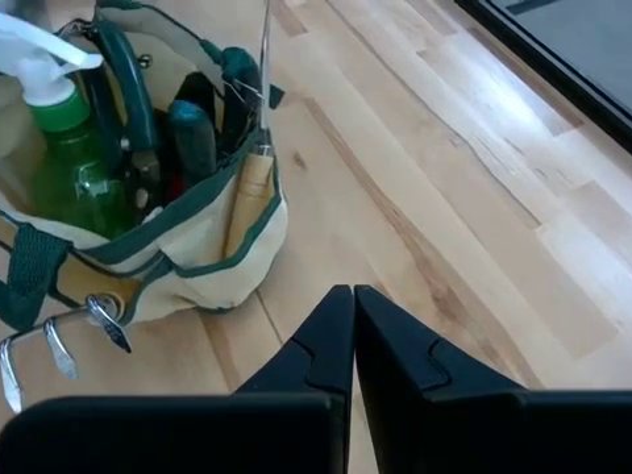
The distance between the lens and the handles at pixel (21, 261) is 19.1 cm.
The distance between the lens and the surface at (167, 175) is 24.5 cm.
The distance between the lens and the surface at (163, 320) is 30.9 cm.
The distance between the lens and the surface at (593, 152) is 39.3 cm.
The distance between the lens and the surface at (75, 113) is 22.2 cm.
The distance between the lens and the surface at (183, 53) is 24.3 cm.
